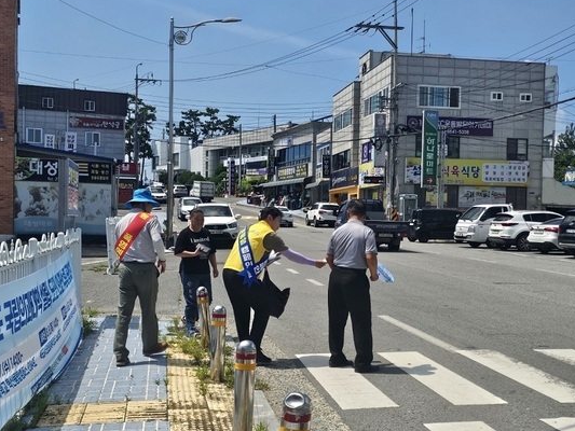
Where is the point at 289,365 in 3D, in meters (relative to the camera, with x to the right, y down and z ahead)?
(0.02, 1.67, 7.90)

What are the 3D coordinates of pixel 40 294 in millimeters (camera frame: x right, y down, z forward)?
(-2231, 716, 6425)

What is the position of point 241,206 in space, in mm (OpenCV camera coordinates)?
(-4824, -952, 74298)

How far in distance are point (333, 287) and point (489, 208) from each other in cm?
2463

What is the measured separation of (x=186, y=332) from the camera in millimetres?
9545

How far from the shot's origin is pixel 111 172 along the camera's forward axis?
28940mm

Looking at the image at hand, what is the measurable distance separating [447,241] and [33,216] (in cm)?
2053

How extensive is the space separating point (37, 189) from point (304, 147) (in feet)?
173

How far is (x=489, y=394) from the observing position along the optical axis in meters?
6.65

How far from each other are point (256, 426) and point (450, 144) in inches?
1794

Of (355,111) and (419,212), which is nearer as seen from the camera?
(419,212)

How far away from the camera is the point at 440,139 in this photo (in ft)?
144

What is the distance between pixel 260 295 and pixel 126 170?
210 feet

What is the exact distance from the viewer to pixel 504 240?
2872 cm

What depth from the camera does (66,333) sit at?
25.1 ft

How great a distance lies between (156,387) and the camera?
22.0 feet

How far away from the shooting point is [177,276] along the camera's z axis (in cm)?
1800

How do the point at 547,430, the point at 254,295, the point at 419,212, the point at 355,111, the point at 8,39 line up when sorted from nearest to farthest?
1. the point at 547,430
2. the point at 254,295
3. the point at 8,39
4. the point at 419,212
5. the point at 355,111

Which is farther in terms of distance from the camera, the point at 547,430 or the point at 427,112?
the point at 427,112

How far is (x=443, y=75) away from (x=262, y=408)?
46070 millimetres

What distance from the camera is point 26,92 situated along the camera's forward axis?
62296 mm

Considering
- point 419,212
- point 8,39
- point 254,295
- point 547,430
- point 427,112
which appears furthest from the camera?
point 427,112

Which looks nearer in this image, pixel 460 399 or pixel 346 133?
pixel 460 399
